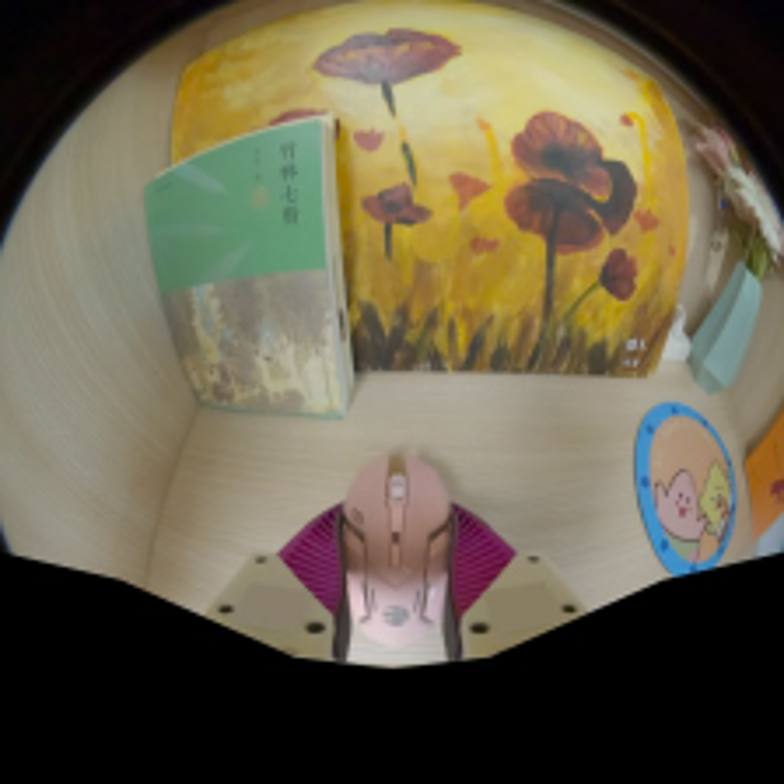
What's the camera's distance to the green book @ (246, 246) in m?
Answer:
0.178
